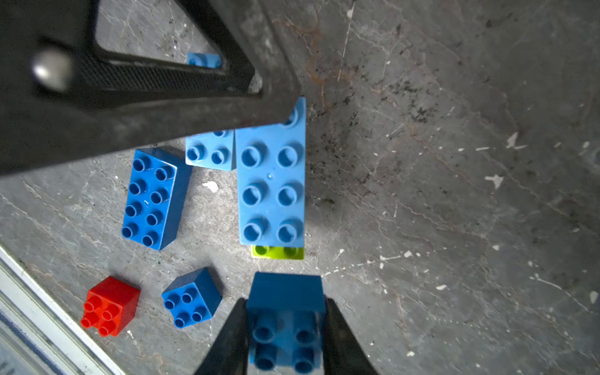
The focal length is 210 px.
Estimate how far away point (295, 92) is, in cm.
7.8
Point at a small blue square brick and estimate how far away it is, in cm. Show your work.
Position in the image: (192, 298)
Edge pixels: (180, 276), (202, 321)
Size in pixels = sqrt((202 - 180)^2 + (321 - 276)^2) = 50 px
Physical size: about 3.8 cm
Depth = focal length * physical size / size in pixels = 210 * 3.8 / 50 = 16.0 cm
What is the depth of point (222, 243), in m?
0.171
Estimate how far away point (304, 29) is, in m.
0.133
